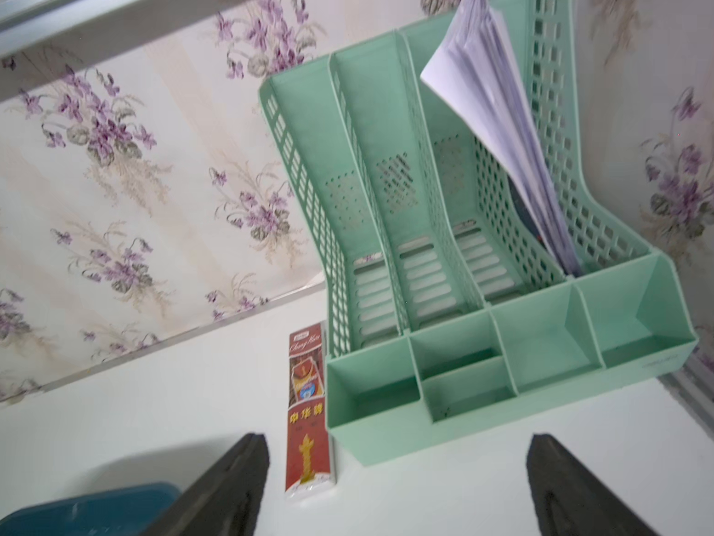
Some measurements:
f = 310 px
* **the box at x=81, y=515 side relative to gripper (left/right):** left
* **required lateral move for the narrow red packet at x=310, y=430:** left
* **range to the mint-green file organiser at x=472, y=286 from gripper tips:** 9.8 in
* **wrist cam up-down from the gripper axis to the box at x=81, y=515:** down: 10.6 in
